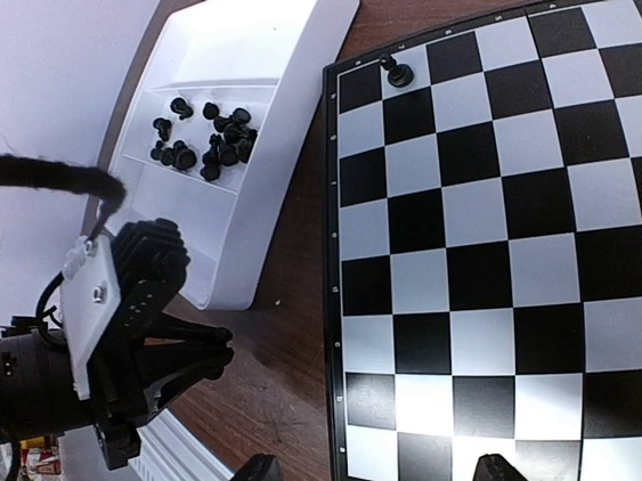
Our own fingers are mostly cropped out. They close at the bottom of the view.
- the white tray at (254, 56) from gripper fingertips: 35.1 centimeters
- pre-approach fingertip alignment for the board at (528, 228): 7.1 centimeters right, then 3.7 centimeters up
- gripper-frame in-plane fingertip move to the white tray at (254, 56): 11.0 centimeters left, then 14.4 centimeters up
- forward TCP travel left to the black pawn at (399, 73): 16.8 centimeters
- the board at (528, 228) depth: 16.9 centimeters
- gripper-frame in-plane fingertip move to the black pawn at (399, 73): 1.4 centimeters right, then 10.9 centimeters up
